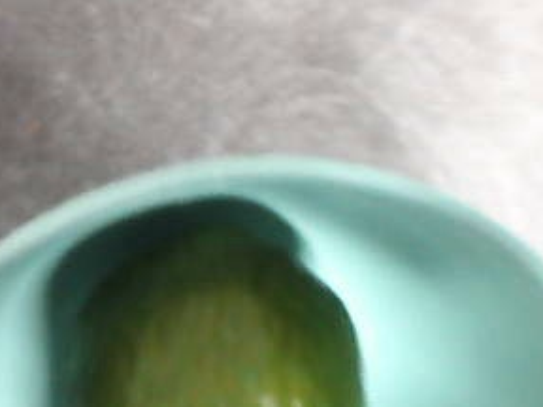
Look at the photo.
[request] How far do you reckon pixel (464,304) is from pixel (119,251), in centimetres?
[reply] 6.7 cm
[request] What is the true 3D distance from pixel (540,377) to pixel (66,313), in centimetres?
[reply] 8.8 cm
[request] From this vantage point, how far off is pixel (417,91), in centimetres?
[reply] 17.5 cm
